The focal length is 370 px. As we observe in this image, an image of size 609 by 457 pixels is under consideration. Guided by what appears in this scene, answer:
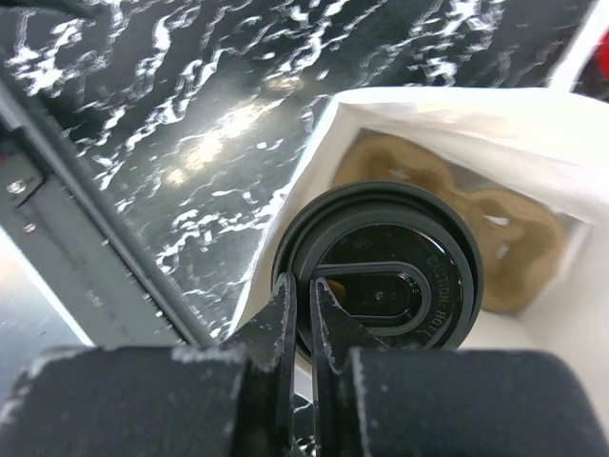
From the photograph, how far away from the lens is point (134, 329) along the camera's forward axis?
1.609 feet

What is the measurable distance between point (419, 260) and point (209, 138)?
0.33 metres

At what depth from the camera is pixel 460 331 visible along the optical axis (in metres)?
0.15

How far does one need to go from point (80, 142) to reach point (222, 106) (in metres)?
0.19

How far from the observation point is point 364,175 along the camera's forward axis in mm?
357

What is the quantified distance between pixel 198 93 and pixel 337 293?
1.097 ft

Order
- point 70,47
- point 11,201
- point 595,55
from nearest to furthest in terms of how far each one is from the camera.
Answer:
point 595,55 < point 70,47 < point 11,201

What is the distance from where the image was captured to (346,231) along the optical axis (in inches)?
5.71

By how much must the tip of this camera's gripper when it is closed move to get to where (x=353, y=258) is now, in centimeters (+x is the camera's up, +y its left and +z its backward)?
(0.9, -2.0, -0.3)

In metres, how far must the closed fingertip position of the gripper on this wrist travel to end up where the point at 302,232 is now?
0.02

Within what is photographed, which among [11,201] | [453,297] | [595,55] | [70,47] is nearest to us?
[453,297]

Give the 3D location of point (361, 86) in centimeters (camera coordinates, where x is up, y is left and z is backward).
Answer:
(14.6, -5.3, -37.1)

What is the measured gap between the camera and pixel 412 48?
1.161 ft

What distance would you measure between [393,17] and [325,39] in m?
0.07

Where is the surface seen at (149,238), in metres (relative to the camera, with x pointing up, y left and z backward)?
(-0.007, 0.195, -0.458)

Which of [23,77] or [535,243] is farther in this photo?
[23,77]

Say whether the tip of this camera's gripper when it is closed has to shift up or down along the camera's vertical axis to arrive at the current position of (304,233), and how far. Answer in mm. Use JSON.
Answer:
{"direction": "up", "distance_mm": 19}

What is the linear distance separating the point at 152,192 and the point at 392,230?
0.37 metres

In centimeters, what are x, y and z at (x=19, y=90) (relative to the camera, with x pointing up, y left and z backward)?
(17.2, 35.1, -44.7)

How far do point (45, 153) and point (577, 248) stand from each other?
1.982 feet

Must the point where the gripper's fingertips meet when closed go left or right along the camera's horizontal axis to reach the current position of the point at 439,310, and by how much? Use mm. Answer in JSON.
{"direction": "right", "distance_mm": 55}

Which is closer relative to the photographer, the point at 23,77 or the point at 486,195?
the point at 486,195

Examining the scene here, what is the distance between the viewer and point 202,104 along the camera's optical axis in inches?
16.01

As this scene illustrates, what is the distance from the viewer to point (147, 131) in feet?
1.40

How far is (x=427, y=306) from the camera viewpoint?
5.93 inches

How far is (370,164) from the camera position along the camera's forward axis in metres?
0.35

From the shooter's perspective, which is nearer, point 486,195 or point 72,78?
point 486,195
